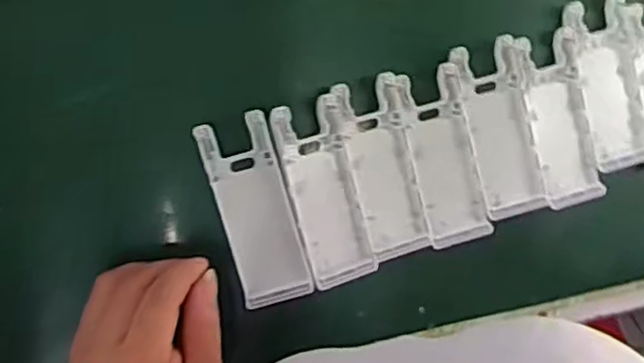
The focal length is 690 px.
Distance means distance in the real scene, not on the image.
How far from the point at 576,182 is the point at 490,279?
8.2 cm

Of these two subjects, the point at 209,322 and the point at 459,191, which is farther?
the point at 459,191

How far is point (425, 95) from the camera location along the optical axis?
410 millimetres

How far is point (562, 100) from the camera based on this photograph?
1.413 feet

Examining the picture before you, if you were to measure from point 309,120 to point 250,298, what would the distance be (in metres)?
0.11

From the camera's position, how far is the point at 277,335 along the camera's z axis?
15.72 inches

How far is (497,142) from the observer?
0.42 metres

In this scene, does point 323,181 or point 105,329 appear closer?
point 105,329

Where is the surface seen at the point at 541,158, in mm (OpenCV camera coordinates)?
(137, -15, 430)

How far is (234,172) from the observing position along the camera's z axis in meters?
0.39

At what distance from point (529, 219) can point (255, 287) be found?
0.18 m

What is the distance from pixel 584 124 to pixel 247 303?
9.39 inches

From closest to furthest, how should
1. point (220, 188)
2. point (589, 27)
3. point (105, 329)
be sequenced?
point (105, 329) < point (220, 188) < point (589, 27)

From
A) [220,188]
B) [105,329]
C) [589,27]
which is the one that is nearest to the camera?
[105,329]

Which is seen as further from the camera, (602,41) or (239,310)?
(602,41)

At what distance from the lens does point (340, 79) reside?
1.309ft

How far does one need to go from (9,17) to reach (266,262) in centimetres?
19.1

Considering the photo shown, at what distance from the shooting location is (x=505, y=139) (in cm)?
42.5

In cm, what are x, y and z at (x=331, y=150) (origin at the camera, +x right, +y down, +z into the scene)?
(0.6, -1.8, 39.8)

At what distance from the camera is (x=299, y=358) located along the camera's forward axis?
0.32 m

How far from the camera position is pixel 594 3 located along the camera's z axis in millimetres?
426

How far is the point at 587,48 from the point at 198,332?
0.29m

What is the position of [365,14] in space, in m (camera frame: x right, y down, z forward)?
(0.026, -0.099, 0.405)
